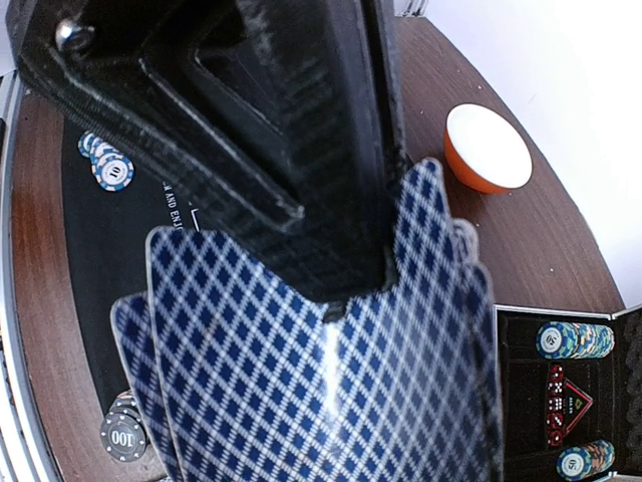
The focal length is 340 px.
Say how much deeper pixel (595,399) sits than pixel (112,449). Answer in inches. 4.1
How big is the depth gap between pixel (510,273) and pixel (113,344)? Answer in inches. 4.3
Check which of pixel (539,39) and pixel (536,428) is farther from the camera. pixel (539,39)
How far away from the viewer does pixel (495,245) sit? Answer in inches. 14.0
